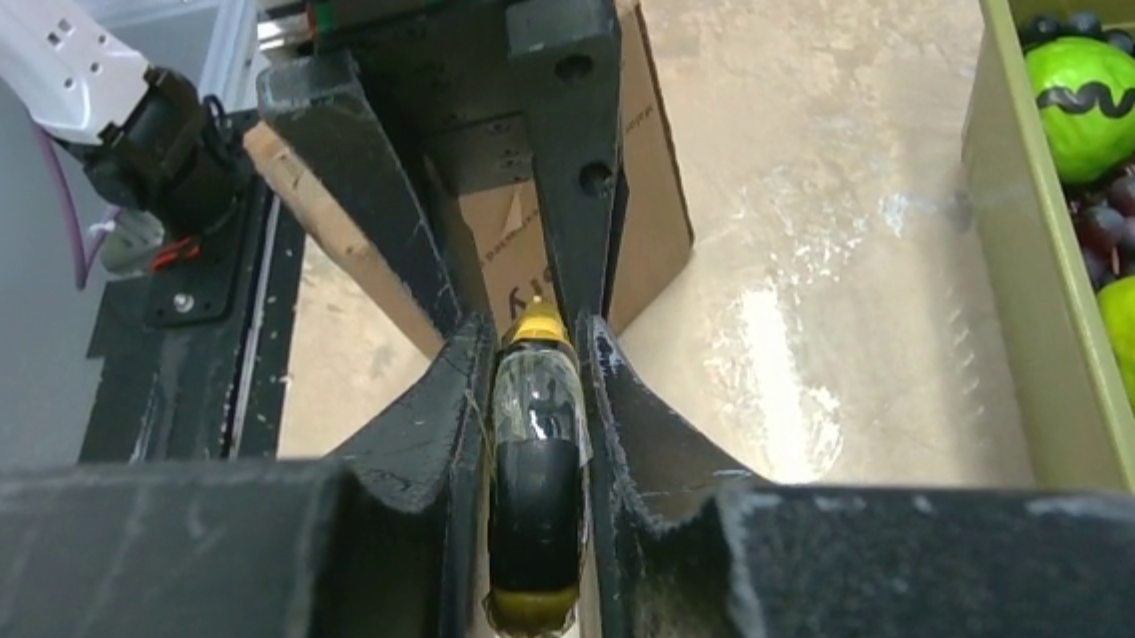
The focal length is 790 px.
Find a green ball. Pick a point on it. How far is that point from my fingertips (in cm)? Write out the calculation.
Where the fingertips would meet: at (538, 331), depth ≈ 14.9 cm
Green ball: at (1092, 89), depth ≈ 39.2 cm
Forward = object depth − fingertip depth = 39.2 − 14.9 = 24.3 cm
Right of the fingertips ≈ 27.7 cm
Down from the fingertips ≈ -9.2 cm
Straight-line distance = √(forward² + right² + down²) = √(24.3² + 27.7² + (-9.2)²) = 38.0 cm
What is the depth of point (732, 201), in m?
0.533
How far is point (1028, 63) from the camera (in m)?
0.412
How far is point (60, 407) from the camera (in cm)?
57.1
